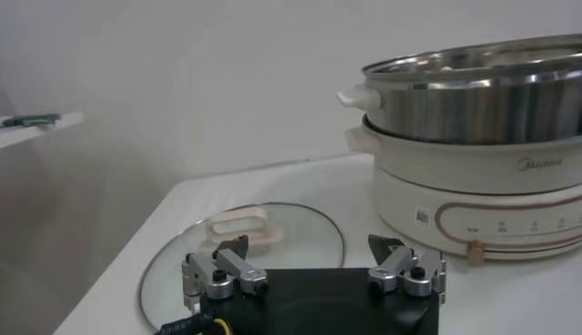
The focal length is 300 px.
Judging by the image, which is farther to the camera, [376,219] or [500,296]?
[376,219]

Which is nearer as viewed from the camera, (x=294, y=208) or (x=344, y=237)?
(x=344, y=237)

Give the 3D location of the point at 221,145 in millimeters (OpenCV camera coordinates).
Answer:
(-173, -60, 712)

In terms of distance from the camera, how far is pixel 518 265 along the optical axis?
1.096ft

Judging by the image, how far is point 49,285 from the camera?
85.9 centimetres

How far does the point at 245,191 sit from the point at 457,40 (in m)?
0.553

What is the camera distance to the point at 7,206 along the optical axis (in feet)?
2.485

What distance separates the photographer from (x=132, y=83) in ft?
2.152

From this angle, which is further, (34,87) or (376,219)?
(34,87)

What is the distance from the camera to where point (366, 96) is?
1.189 feet

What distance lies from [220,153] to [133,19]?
0.329 m

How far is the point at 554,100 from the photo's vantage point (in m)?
0.257

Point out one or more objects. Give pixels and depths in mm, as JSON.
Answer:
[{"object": "cover", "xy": [292, 232], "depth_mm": 457}, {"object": "steamer", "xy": [481, 100], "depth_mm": 271}]

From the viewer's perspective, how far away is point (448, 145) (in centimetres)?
29.9

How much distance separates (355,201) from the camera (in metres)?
0.518

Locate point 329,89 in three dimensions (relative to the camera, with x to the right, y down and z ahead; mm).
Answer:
(79, -179, 664)

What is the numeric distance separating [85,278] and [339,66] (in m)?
0.902

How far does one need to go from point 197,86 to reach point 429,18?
514 mm
